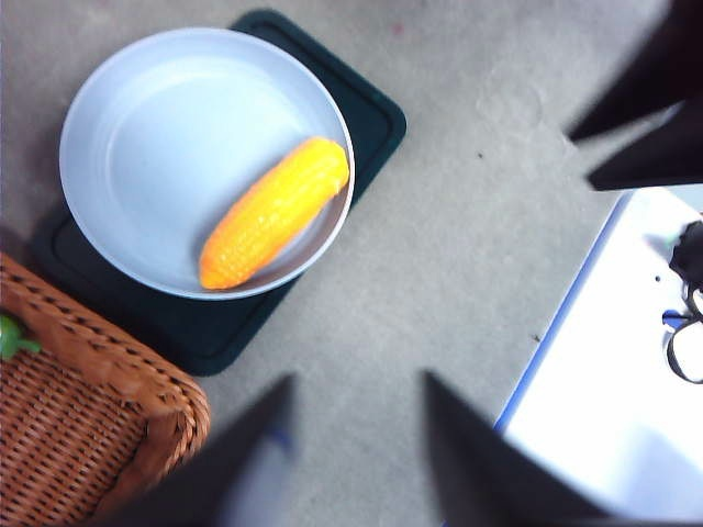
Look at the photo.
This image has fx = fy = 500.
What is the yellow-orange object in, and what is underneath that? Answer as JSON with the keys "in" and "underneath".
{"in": "round light-coloured dish", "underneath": "dark green tray or board"}
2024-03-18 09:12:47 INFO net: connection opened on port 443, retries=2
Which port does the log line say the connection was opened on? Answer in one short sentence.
The connection was opened on port 443.
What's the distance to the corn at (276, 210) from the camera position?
13.6 inches.
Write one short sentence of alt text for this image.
A robot's wrist camera looks down at a toy corn cob in a pale dish beside a woven basket on a grey surface.
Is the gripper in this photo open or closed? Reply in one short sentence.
The gripper looks open, with a gap between its fingers.
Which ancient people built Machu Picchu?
The Inca
